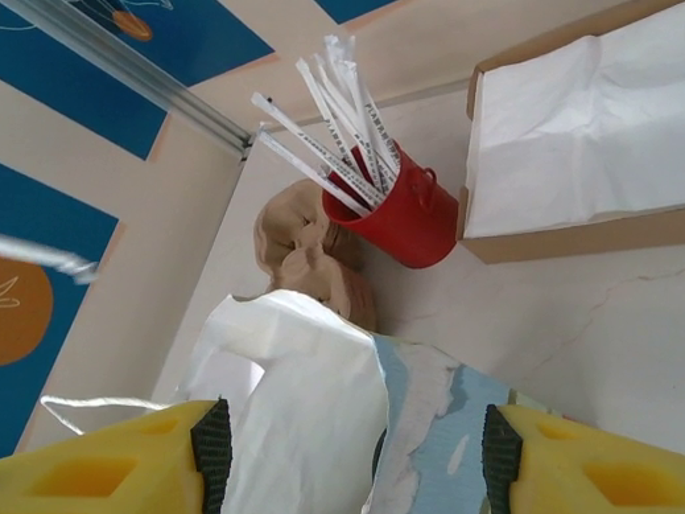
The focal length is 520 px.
Check whether the spot at pixel <50, 296> lies at a greater depth than the spot at pixel <284, 241>. Answer in JSON.
Answer: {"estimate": true}
Estimate depth: the spot at pixel <115, 497>. (in mm) Answer in JSON.
Answer: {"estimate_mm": 62}
What is the distance between the camera and the spot at pixel <558, 165>? (in mm) Answer in JSON.
Answer: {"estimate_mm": 435}
depth from camera for the spot at pixel <515, 89>
(in mm) Answer in JSON.
Answer: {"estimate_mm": 504}
